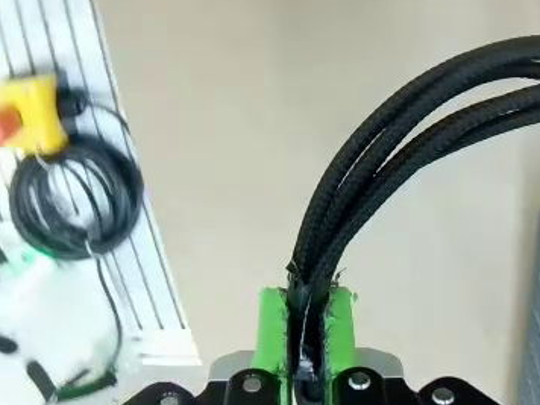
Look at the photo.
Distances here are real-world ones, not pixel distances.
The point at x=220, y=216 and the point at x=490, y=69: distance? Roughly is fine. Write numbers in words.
Thirty-three centimetres
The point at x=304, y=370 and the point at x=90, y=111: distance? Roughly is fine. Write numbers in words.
Forty-nine centimetres
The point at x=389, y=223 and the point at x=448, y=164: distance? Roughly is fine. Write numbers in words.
Six centimetres
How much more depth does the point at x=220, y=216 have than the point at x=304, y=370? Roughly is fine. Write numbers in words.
Twenty-nine centimetres
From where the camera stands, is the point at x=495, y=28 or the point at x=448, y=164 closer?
The point at x=495, y=28
